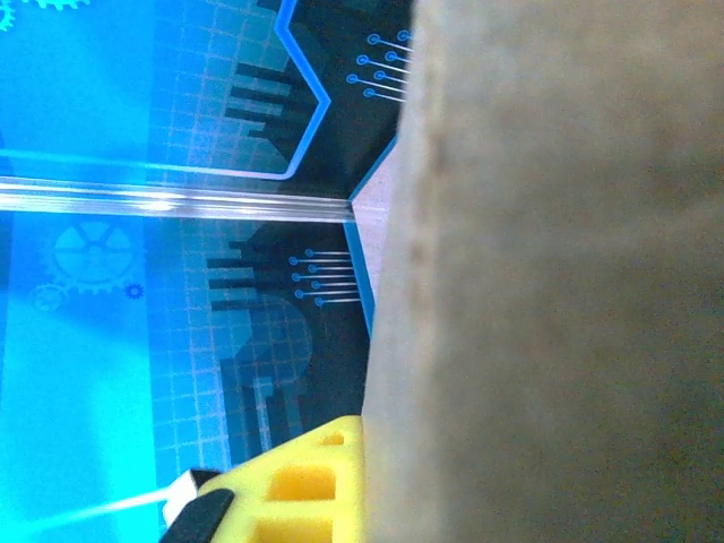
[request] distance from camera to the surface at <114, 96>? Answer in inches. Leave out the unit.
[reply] 24.4
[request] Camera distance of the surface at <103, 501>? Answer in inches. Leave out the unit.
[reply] 24.3
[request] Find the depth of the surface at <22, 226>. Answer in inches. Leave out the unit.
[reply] 28.2
